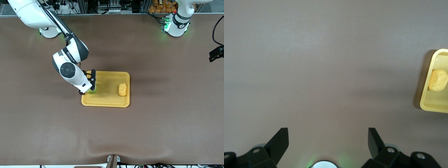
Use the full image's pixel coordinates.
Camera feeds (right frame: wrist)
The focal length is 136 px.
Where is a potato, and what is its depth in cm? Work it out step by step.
Pixel: (438, 80)
Edge pixels: (435, 91), (441, 69)
Size in pixels = sqrt((441 - 435)^2 + (91 - 69)^2) = 23 px
Actual size ≈ 9.5 cm
Depth = focal length * actual size / size in pixels = 136 * 9.5 / 23 = 56.2 cm
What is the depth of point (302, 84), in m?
0.62
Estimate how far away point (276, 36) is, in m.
0.58
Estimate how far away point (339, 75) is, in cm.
59.8
